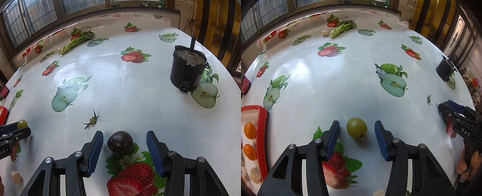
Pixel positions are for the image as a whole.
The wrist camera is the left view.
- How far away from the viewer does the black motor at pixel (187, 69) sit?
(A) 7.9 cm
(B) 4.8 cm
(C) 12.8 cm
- C
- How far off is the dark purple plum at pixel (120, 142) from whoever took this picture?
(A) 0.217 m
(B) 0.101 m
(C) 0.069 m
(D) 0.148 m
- B
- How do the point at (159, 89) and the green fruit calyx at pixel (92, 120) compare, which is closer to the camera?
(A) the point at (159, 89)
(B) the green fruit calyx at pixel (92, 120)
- B
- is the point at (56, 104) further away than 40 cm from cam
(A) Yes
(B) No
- B
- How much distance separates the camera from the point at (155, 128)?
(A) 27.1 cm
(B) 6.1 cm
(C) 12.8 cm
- C
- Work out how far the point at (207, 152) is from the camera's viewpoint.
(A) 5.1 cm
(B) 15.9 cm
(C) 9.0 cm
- C
